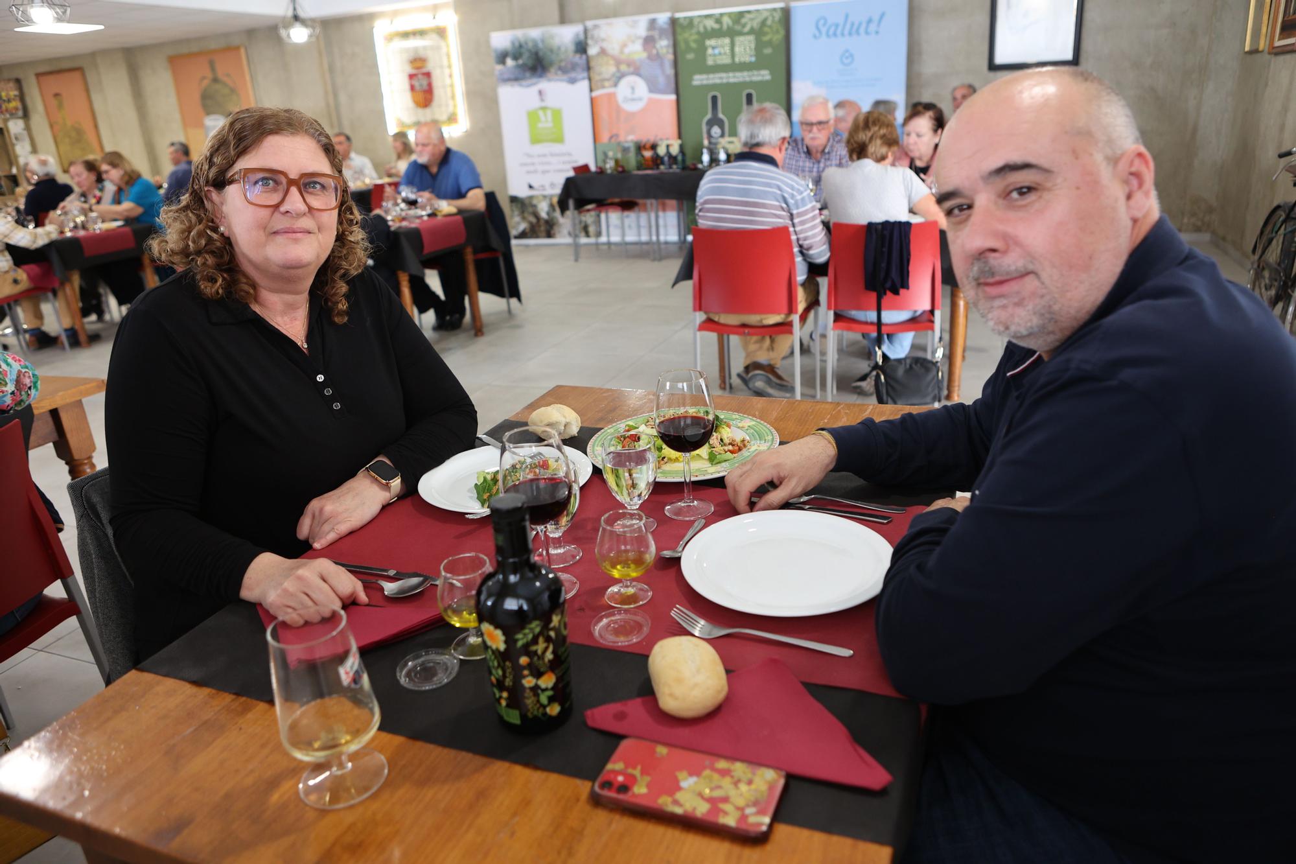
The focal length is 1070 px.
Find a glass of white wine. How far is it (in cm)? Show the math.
Location: (325, 707)
Edge pixels: (302, 611), (346, 805)
Size in pixels = √((346 − 302)² + (805 − 611)²) = 199 px
Physical size ≈ 16.8 cm
Distance from the camera = focal length × physical size / size in pixels = 1070 × 16.8 / 199 = 90.3 cm
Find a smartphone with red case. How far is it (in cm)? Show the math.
Location: (691, 787)
Edge pixels: (602, 772), (776, 803)
Size in pixels = √((776 − 602)² + (803 − 772)²) = 177 px
Physical size ≈ 14.3 cm
Distance from the camera = focal length × physical size / size in pixels = 1070 × 14.3 / 177 = 86.4 cm
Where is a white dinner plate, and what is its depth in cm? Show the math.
Location: (786, 562)
Edge pixels: (680, 562), (888, 562)
Size in pixels = 888 − 680 = 208 px
Physical size ≈ 23.4 cm
Distance from the camera = focal length × physical size / size in pixels = 1070 × 23.4 / 208 = 120.4 cm
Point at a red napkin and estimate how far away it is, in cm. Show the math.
Location: (755, 728)
Edge pixels: (584, 712), (885, 769)
Size in pixels = √((885 − 584)² + (769 − 712)²) = 306 px
Physical size ≈ 26.7 cm
Distance from the camera = focal length × physical size / size in pixels = 1070 × 26.7 / 306 = 93.4 cm
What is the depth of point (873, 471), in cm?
140.5
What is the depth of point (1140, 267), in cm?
103.5
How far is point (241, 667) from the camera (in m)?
1.086
